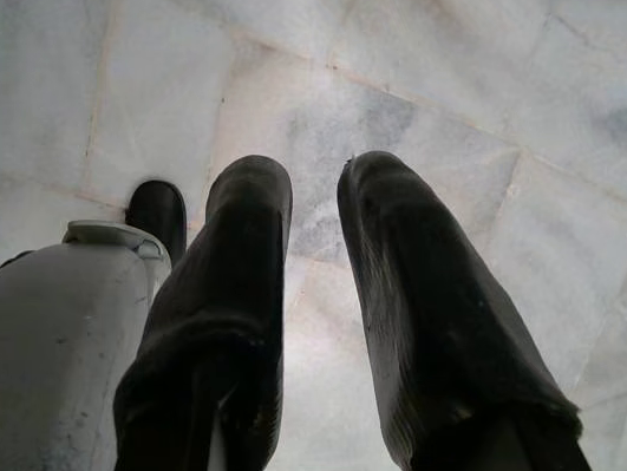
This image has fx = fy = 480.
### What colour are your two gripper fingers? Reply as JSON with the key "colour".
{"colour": "black"}

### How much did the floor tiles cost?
Can't tell from the photo.

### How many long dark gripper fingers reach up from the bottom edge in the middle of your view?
There are two long dark fingers.

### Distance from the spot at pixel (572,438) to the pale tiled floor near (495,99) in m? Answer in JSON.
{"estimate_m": 0.699}

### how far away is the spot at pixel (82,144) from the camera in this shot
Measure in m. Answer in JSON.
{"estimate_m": 0.584}

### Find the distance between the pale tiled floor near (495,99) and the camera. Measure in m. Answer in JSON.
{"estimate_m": 0.693}

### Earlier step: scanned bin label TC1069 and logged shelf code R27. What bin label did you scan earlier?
TC1069

